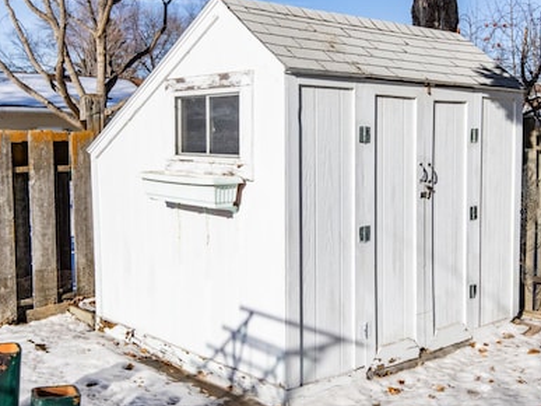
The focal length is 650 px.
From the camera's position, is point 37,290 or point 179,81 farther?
point 37,290

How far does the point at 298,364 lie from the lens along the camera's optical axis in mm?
4803

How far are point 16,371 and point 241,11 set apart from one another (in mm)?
3017

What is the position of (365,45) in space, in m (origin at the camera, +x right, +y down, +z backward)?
(0.82, -1.35, -5.55)

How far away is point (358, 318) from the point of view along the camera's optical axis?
16.8ft

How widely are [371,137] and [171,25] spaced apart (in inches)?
1058

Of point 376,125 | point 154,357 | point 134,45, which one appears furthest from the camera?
point 134,45

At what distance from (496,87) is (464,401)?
9.51 ft

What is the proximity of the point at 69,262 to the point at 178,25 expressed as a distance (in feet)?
80.9

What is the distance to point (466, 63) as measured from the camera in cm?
622

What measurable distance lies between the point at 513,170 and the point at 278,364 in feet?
10.4

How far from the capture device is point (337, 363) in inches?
198

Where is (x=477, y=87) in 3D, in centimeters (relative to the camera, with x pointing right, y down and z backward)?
(190, -106, -588)

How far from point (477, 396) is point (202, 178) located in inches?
105

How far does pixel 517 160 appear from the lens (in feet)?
20.8

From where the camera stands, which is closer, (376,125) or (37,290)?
(376,125)

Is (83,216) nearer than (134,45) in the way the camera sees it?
Yes

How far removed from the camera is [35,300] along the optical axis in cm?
674

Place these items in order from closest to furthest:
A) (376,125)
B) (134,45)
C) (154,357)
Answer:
(376,125)
(154,357)
(134,45)

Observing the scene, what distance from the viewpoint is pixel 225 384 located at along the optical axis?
532 centimetres

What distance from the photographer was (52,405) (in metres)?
3.80

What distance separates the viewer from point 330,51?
16.8ft

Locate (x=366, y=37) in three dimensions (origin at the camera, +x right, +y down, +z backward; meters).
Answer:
(0.86, -1.47, -5.74)
